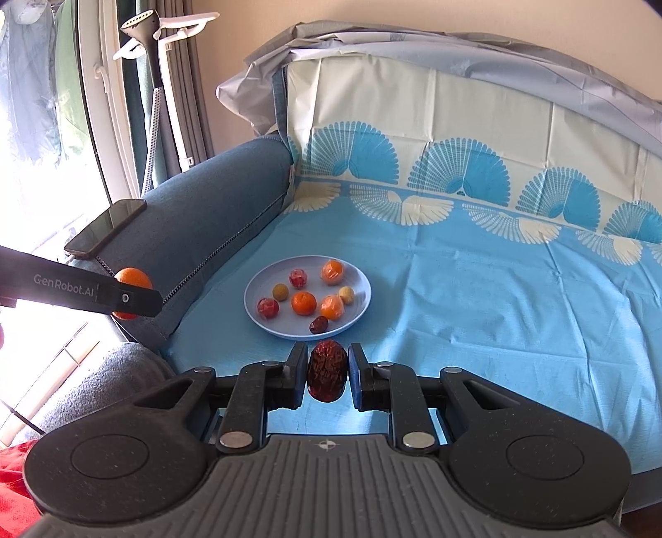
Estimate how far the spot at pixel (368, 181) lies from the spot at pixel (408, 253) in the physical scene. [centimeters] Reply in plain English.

From the spot at pixel (408, 253) to the spot at pixel (368, 181) it is 29 cm.

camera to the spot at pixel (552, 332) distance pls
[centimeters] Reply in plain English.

The camera sees the spot at pixel (552, 332) at a depth of 40 cm.

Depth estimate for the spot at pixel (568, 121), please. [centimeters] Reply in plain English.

The spot at pixel (568, 121) has a depth from the camera of 54 cm.

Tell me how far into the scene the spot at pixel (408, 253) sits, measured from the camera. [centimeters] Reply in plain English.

The distance from the camera to the spot at pixel (408, 253) is 60 cm.

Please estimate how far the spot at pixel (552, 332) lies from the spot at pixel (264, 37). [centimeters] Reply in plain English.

Going straight from the spot at pixel (552, 332) to the spot at pixel (264, 37) covers 116 cm.

